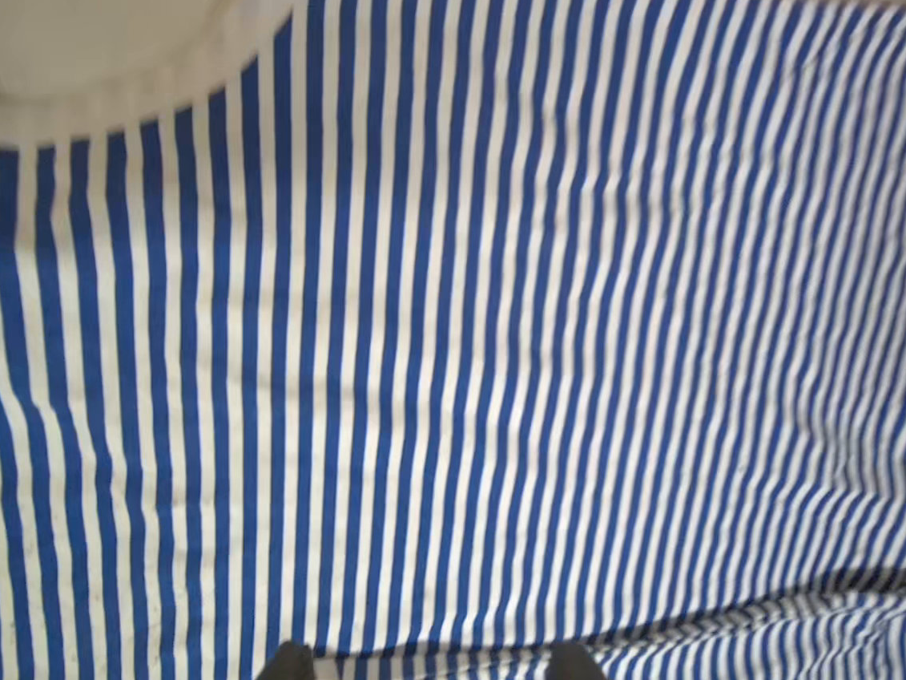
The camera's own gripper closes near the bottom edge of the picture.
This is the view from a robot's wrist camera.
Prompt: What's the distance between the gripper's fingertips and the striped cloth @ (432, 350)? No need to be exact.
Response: The distance separating the striped cloth @ (432, 350) from the fingertips is 120 mm.

